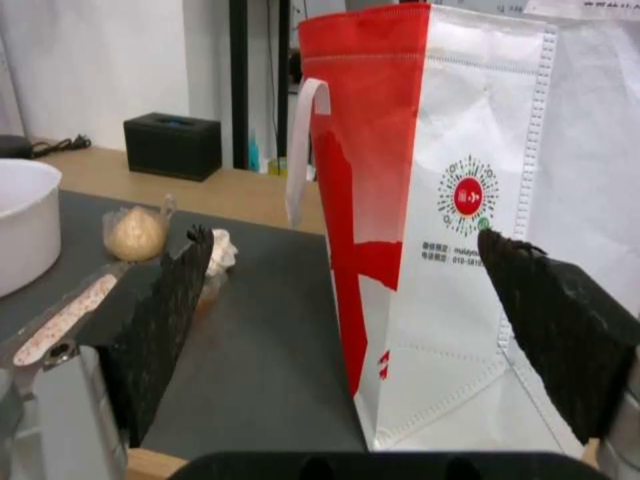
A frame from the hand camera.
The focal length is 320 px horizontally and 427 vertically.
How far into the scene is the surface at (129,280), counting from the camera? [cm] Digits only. 9
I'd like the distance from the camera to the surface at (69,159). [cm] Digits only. 84
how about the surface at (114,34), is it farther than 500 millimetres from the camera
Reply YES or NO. YES
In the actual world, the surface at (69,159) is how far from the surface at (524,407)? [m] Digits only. 1.04
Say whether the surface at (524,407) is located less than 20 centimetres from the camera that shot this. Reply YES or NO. NO
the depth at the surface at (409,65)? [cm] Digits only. 23
